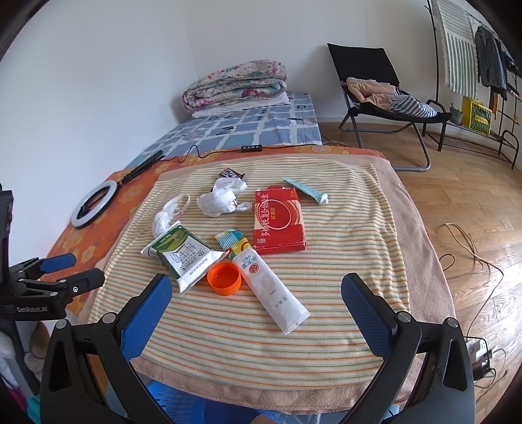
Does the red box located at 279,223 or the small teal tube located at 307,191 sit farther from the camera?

small teal tube

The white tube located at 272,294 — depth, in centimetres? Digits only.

23.9

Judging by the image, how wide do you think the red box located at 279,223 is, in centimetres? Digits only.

7.7

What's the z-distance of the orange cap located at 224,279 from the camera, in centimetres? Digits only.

27.7

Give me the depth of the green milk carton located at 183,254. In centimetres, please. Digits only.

29.7

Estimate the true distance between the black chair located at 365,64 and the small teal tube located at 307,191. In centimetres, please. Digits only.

148.6

